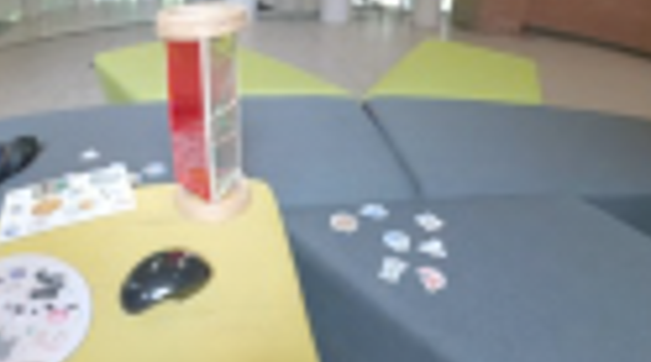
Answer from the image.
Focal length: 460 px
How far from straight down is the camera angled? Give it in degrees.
60 degrees
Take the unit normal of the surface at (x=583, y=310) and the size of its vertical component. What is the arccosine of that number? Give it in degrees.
2 degrees
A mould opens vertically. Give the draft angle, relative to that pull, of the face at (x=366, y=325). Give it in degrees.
8 degrees
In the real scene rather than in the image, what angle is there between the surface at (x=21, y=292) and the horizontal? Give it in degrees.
2 degrees
